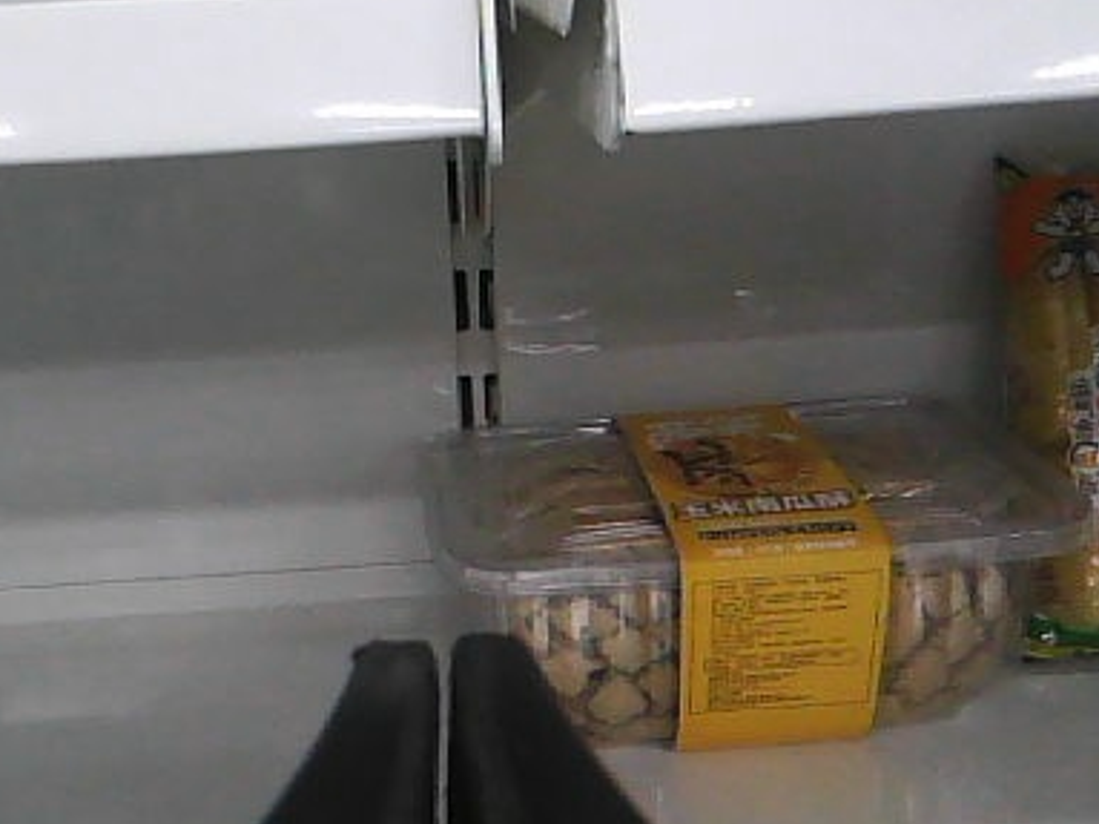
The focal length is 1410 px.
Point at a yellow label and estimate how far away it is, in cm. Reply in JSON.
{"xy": [781, 541], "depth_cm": 49.6}
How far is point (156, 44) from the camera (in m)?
0.248
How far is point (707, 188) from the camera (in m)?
0.619
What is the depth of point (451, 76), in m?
0.250
